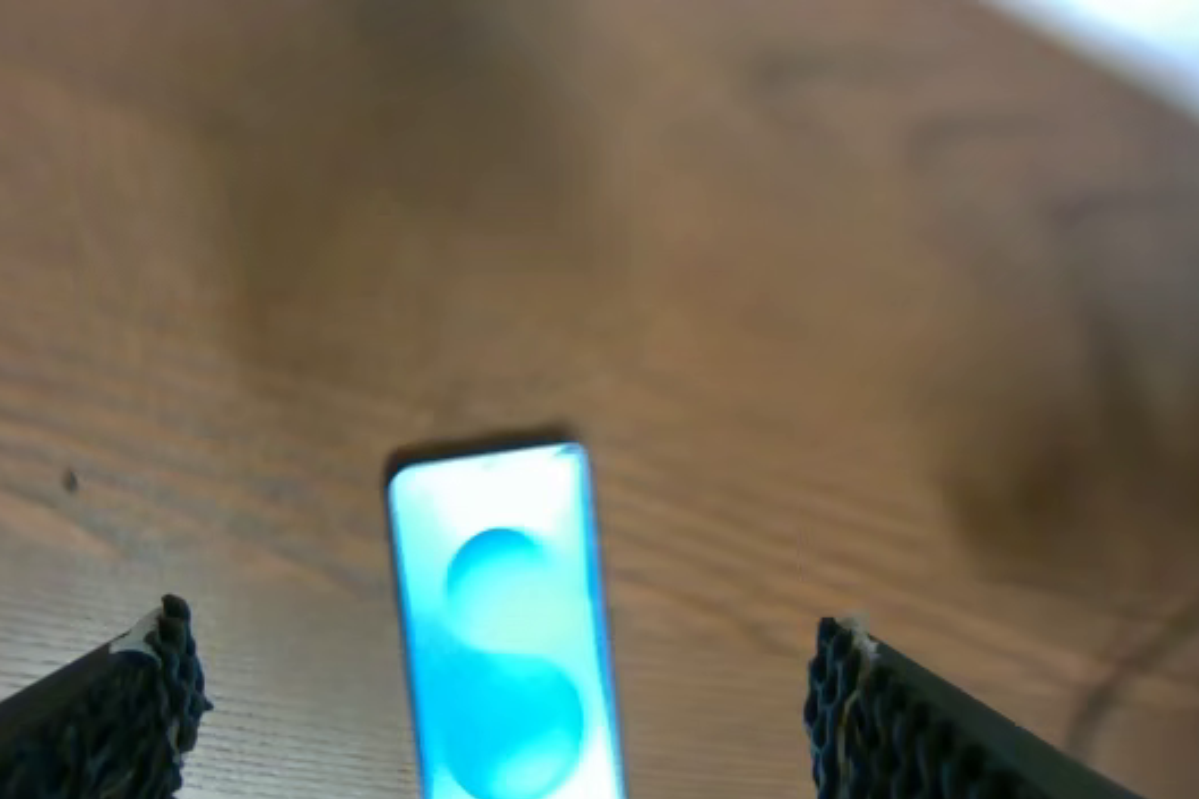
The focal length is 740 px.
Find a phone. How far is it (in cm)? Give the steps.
Position in the image: (489, 500)
Edge pixels: (406, 645), (604, 622)
Size in pixels = √((604 - 406)² + (645 - 622)²) = 199 px
Real size ≈ 7.5 cm
Distance = focal length × real size / size in pixels = 740 × 7.5 / 199 = 27.9 cm
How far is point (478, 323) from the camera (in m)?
0.28
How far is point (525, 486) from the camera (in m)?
0.27
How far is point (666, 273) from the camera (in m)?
0.30
